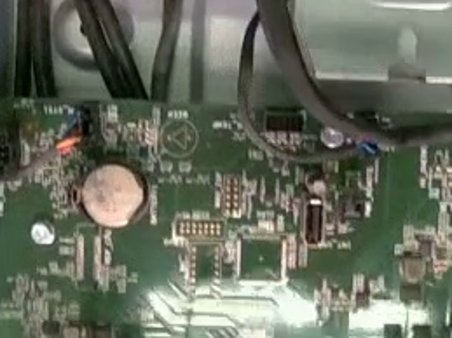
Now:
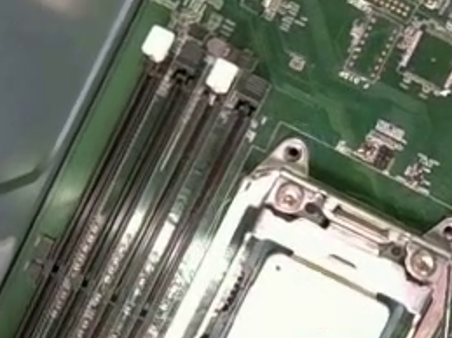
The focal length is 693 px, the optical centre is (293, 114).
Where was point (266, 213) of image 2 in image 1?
out of view
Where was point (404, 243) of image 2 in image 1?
out of view
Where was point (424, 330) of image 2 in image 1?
out of view
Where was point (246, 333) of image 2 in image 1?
out of view
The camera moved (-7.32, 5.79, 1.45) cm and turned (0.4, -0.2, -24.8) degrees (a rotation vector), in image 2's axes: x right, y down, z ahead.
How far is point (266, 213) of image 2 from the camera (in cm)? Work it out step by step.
Match in image 1: out of view, so can't triangulate
Depth ~ 21.1 cm
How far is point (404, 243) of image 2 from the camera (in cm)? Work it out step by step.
Match in image 1: out of view, so can't triangulate
Depth ~ 21.3 cm
